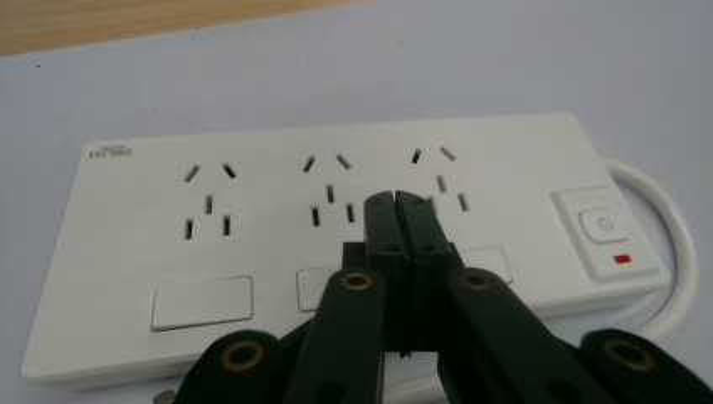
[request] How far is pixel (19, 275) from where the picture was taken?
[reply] Approx. 13.8 cm.
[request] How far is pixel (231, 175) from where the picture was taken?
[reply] Approx. 13.8 cm.
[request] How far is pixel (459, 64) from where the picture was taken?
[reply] Approx. 22.0 cm.
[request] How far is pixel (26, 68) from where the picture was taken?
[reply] Approx. 18.9 cm.
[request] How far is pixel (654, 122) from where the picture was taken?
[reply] Approx. 21.0 cm.
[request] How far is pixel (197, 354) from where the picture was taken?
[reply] Approx. 10.7 cm.
